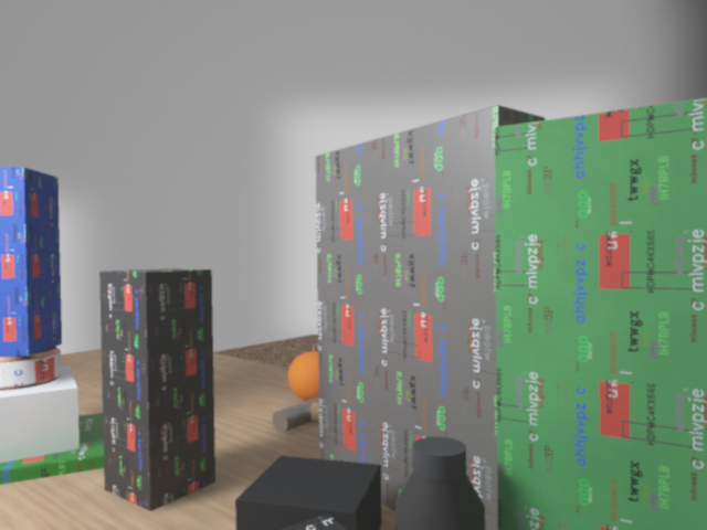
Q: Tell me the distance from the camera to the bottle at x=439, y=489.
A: 279 mm
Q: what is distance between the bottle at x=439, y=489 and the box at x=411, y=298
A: 169 mm
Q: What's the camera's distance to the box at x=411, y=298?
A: 420 mm
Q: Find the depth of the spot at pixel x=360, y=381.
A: 475 mm
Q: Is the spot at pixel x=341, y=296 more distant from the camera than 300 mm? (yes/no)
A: yes
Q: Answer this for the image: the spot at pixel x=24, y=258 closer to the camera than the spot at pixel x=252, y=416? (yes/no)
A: yes
